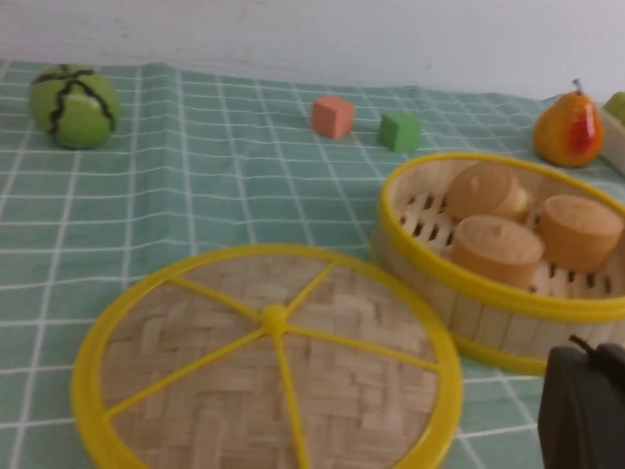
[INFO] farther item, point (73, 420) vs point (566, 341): point (566, 341)
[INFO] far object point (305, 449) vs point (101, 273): point (101, 273)
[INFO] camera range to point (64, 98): 52.9 cm
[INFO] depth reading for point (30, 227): 45.3 cm
